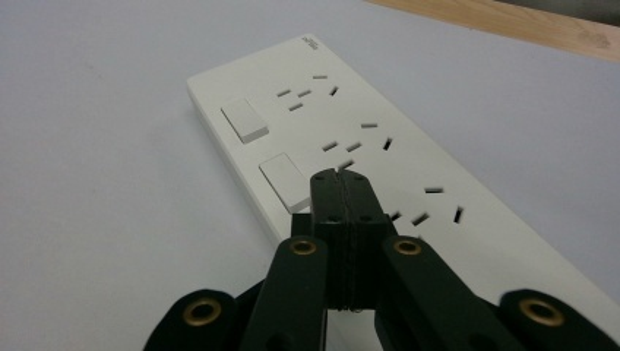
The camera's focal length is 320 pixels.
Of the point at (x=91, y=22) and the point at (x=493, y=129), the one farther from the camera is the point at (x=91, y=22).
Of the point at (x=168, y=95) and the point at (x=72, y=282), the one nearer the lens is the point at (x=72, y=282).
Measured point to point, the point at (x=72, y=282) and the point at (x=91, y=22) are 227 mm apart.
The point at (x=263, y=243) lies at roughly 147 mm from the camera.
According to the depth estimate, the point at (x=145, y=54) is 233 mm from the camera.
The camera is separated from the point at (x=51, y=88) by 214 mm.
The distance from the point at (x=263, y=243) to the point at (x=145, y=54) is 179 mm.
